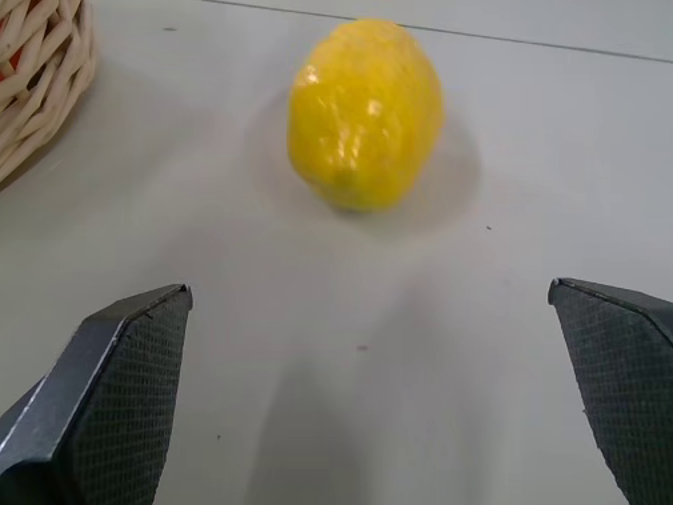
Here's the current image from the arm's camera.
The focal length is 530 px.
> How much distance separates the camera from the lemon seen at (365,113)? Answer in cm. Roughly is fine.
~15 cm
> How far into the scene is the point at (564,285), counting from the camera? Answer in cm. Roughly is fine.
~10 cm
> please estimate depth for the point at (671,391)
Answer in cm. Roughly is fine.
~7 cm
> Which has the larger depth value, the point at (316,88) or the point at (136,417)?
the point at (316,88)
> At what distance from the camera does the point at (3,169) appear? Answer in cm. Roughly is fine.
~17 cm
